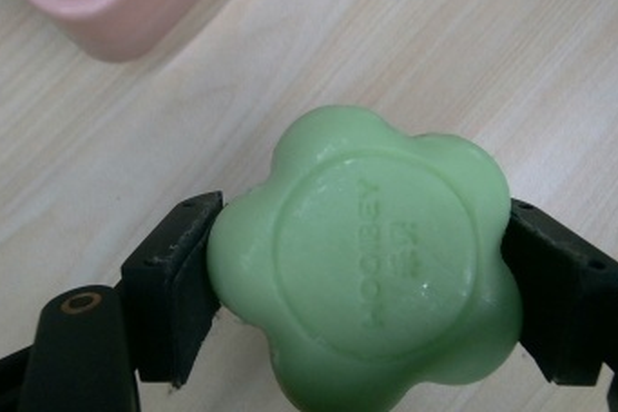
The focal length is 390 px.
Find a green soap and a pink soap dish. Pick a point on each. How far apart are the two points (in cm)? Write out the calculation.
Green soap: pixel (356, 264), depth ~ 7.3 cm
Pink soap dish: pixel (115, 13), depth ~ 13.5 cm
Offset across the image ~ 10.8 cm
Depth offset = 13.5 - 7.3 = 6.2 cm
Straight-line distance = sqrt(offset across the image**2 + depth offset**2) = sqrt(10.8**2 + 6.2**2) = 12.5 cm
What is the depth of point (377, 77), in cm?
16.5
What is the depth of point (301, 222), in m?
0.074
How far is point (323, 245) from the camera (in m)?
0.074
